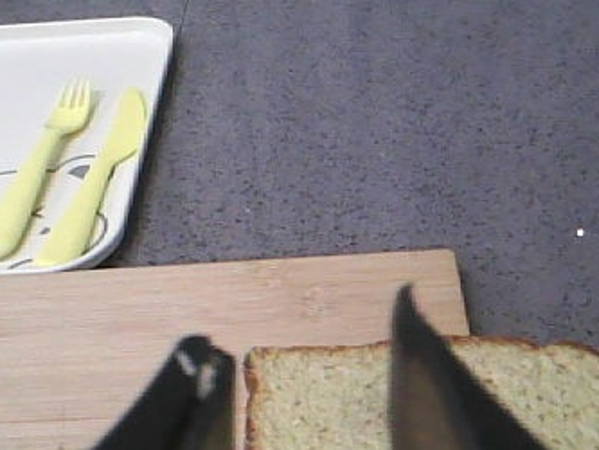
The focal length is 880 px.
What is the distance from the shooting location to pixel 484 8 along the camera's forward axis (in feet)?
2.04

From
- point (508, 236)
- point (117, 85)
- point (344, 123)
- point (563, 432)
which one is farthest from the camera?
point (117, 85)

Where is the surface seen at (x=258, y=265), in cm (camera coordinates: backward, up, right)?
(-40.5, -1.8, -1.9)

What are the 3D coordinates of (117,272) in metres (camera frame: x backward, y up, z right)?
(-0.410, -0.022, -0.084)

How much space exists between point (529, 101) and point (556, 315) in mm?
175

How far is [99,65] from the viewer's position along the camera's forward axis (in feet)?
1.94

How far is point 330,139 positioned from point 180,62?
5.66 inches

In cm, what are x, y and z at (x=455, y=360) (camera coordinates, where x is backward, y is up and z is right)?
(-10.2, -1.5, 1.8)

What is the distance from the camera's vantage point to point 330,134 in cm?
51.5

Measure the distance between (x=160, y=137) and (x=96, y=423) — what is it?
0.723 feet

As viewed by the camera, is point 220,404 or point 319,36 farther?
point 319,36

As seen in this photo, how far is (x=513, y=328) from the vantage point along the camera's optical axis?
390 mm

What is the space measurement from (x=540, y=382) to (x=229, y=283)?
0.467 feet

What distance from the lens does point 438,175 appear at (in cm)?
47.6

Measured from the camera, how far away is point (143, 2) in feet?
2.21

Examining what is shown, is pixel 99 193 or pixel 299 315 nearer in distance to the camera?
pixel 299 315

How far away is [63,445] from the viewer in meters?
0.34

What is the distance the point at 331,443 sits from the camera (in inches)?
12.39

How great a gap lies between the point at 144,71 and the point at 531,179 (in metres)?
0.26

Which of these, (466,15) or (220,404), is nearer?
(220,404)

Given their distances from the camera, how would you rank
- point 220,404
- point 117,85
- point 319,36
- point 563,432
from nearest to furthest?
1. point 220,404
2. point 563,432
3. point 117,85
4. point 319,36

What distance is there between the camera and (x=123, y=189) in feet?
1.57

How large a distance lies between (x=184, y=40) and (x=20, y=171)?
0.18 metres
